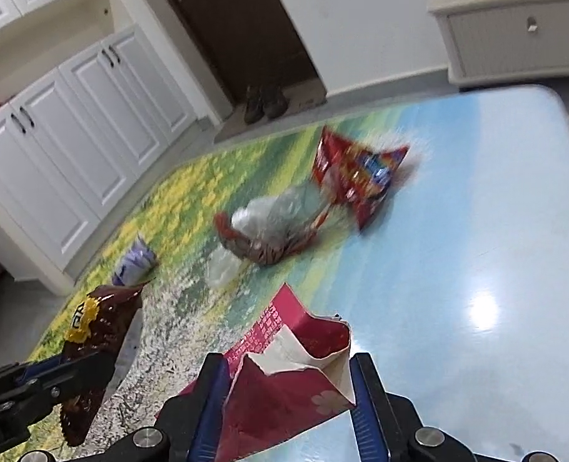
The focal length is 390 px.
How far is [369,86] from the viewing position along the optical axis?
161.6cm

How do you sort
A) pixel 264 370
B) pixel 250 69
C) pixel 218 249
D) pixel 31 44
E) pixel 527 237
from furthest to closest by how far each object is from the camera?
1. pixel 250 69
2. pixel 31 44
3. pixel 218 249
4. pixel 527 237
5. pixel 264 370

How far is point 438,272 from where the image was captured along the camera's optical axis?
0.224m

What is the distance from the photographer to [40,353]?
15.79 inches

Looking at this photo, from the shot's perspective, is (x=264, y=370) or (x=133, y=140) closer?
(x=264, y=370)

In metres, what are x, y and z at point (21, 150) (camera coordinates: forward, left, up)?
(1.548, 1.283, 0.425)

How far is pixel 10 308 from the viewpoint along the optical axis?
2.116 m

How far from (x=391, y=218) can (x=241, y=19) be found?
236.3 cm

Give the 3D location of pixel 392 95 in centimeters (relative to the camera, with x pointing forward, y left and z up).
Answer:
(159.7, -47.3, 60.6)

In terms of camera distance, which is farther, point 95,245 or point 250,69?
point 250,69

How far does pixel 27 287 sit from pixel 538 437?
2.811 meters

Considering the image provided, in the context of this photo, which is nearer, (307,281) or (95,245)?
(307,281)

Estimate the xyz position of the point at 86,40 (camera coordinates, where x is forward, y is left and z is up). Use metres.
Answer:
(2.104, 1.304, 1.294)

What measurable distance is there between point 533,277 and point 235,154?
0.437m

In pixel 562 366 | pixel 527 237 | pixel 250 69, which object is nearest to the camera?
pixel 562 366

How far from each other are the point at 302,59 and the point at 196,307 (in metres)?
2.256

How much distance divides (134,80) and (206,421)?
249.2 cm

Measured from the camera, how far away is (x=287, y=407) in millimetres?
101

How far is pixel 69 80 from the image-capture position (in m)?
1.784

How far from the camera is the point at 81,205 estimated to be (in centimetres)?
184.2

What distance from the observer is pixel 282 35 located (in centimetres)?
218.0

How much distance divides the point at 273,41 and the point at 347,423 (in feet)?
7.992

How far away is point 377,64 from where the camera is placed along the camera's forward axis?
1540mm
